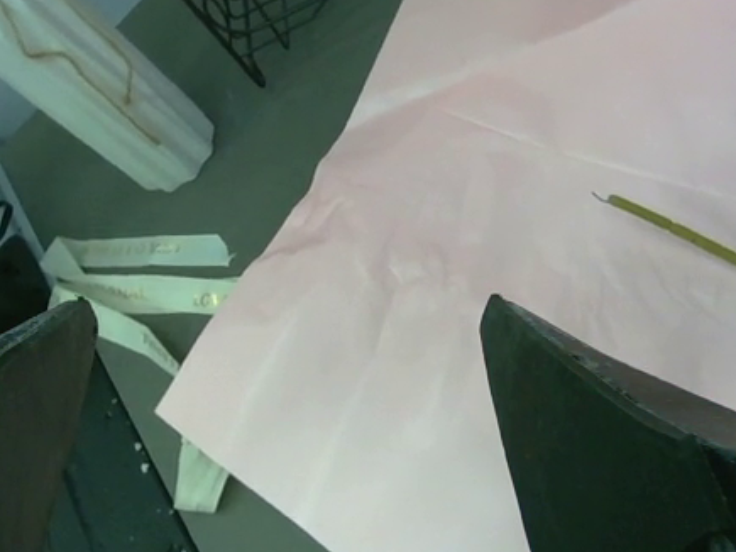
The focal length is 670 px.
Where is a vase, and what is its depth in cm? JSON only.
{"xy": [12, 14], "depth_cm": 40.9}
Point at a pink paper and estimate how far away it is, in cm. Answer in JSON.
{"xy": [621, 19], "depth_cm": 42.0}
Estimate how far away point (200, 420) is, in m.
0.415
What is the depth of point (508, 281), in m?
0.380
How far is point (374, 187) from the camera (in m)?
0.435
